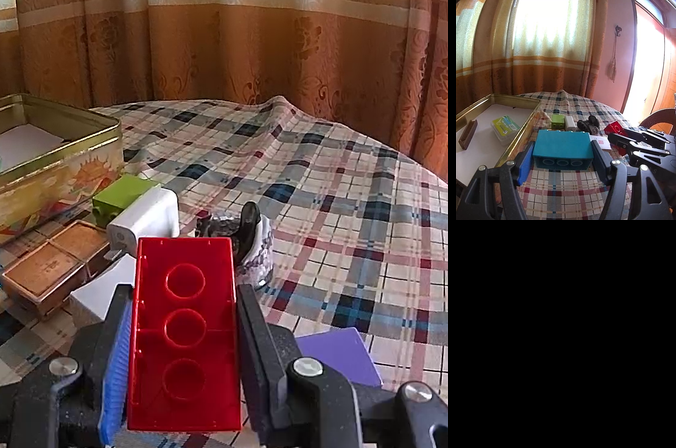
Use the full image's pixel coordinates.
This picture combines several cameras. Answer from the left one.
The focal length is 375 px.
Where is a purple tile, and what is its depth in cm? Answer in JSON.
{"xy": [338, 355], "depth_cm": 14.2}
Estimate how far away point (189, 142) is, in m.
0.397
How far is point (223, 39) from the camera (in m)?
0.665
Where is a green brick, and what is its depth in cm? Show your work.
Location: (119, 198)
Edges: (93, 215), (140, 177)
Apparent size = sqrt((140 - 93)**2 + (215 - 177)**2) = 60 px
True size ~ 4.3 cm
Distance = focal length * true size / apparent size = 375 * 4.3 / 60 = 26.9 cm
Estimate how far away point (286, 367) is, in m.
0.080
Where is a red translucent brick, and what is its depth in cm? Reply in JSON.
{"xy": [184, 327], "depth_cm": 10.9}
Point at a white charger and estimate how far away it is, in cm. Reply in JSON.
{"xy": [143, 221], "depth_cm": 21.4}
